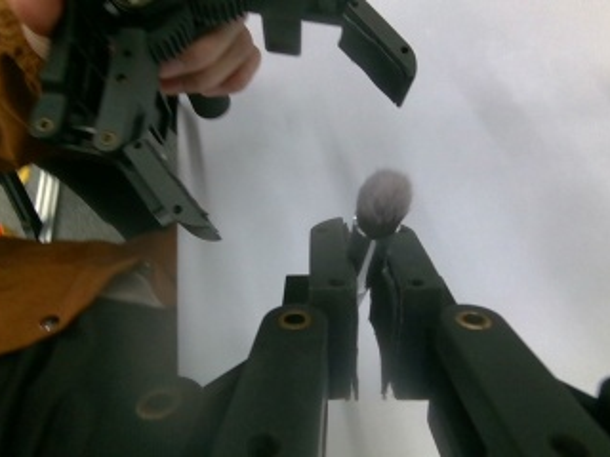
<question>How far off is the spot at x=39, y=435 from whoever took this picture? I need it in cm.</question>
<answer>Estimated at 28.3 centimeters.</answer>
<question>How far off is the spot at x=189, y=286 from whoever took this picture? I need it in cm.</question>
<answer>Estimated at 28.6 centimeters.</answer>
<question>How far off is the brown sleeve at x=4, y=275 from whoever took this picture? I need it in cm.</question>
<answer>Estimated at 37.8 centimeters.</answer>
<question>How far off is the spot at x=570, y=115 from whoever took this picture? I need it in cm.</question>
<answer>Estimated at 25.9 centimeters.</answer>
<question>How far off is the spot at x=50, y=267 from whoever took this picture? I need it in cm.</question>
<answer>Estimated at 40.0 centimeters.</answer>
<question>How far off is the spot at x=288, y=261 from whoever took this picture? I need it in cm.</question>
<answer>Estimated at 27.2 centimeters.</answer>
